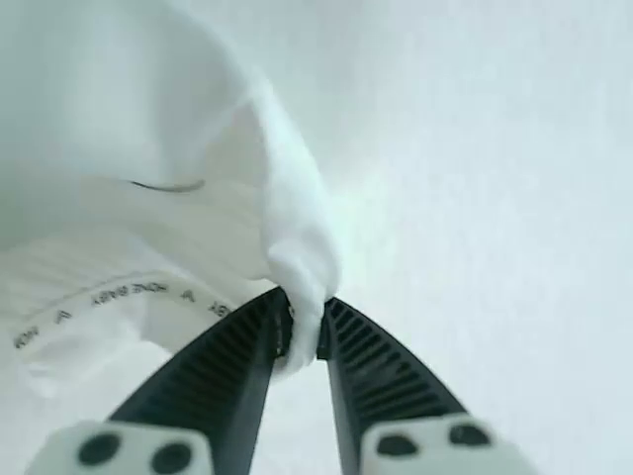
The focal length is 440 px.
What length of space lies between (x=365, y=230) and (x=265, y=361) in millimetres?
73

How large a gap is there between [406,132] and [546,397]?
0.437 feet

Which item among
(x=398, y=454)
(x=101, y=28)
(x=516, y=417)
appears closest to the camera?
(x=398, y=454)

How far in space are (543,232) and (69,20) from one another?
17.7 cm

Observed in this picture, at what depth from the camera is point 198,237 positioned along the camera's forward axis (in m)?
0.148

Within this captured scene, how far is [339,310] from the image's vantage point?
4.89 inches

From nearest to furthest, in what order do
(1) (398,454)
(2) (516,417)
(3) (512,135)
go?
(1) (398,454) < (3) (512,135) < (2) (516,417)

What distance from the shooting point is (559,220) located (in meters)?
0.174

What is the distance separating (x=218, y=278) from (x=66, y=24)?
3.46 inches

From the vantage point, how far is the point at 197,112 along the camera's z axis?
0.455 ft

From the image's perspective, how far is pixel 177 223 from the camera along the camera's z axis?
0.481 ft

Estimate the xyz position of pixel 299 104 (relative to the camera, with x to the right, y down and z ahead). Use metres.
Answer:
(-0.009, -0.044, 0.148)

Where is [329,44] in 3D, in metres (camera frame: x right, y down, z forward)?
(0.002, -0.062, 0.144)

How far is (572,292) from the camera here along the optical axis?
185 millimetres

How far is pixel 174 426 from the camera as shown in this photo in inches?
3.15

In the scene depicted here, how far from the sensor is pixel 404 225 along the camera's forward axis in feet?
0.544

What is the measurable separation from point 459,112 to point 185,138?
0.305 feet

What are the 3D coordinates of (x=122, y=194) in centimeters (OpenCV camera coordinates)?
(-6.4, -1.4, 14.2)

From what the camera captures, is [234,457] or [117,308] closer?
[234,457]

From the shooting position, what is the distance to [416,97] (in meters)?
0.153

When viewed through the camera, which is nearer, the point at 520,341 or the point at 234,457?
the point at 234,457

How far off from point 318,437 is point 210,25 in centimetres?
15.5

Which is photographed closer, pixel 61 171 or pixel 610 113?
pixel 61 171
